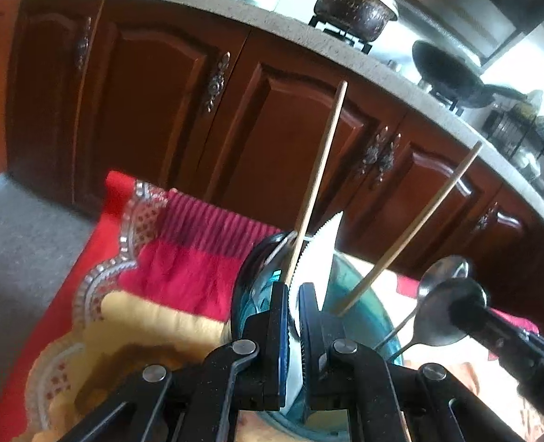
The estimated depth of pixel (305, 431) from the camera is 11 centimeters.
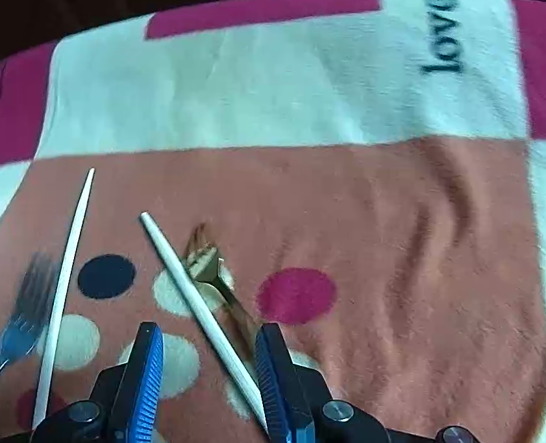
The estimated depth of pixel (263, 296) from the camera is 18 centimeters.
